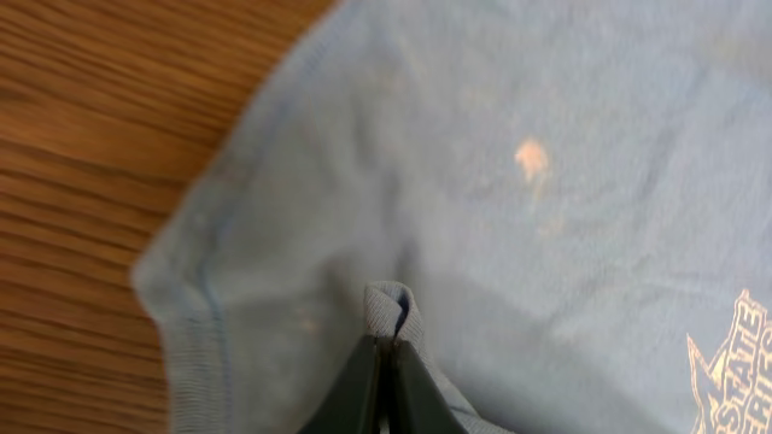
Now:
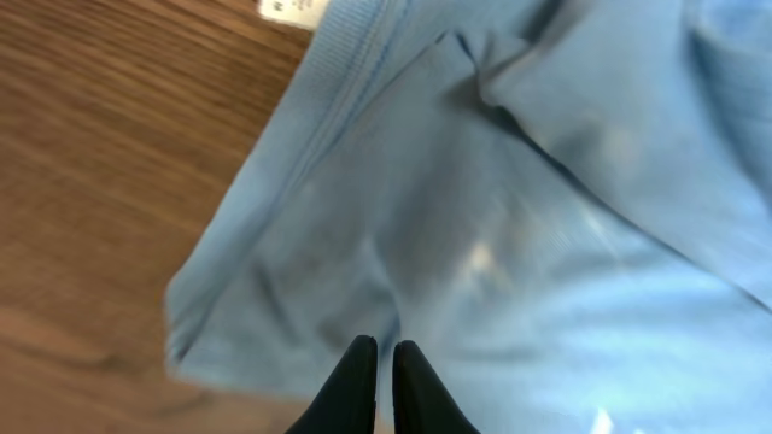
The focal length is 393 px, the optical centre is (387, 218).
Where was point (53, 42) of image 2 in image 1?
out of view
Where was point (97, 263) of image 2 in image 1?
out of view
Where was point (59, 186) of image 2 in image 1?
out of view
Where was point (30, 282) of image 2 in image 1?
out of view
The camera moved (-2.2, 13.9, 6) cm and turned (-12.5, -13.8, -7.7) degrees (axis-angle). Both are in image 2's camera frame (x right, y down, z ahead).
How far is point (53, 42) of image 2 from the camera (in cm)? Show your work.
Match in image 1: out of view, so can't triangulate
Depth by eye ≈ 12.4 cm
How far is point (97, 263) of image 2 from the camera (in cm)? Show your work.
Match in image 1: out of view, so can't triangulate
Depth by eye ≈ 14.1 cm
